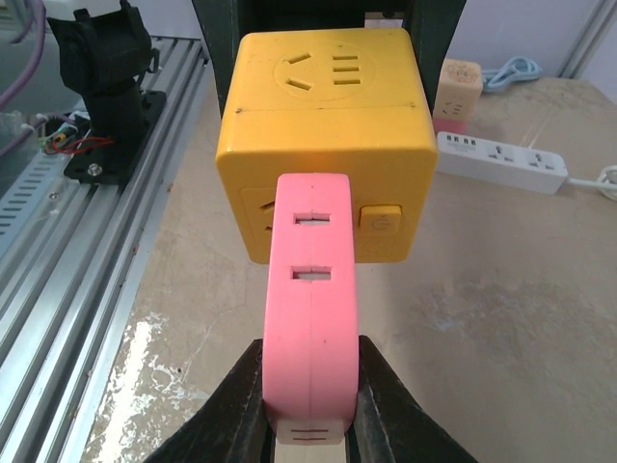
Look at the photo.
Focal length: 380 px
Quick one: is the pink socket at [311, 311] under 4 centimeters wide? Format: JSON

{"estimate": true}

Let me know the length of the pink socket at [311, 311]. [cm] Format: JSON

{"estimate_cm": 5.9}

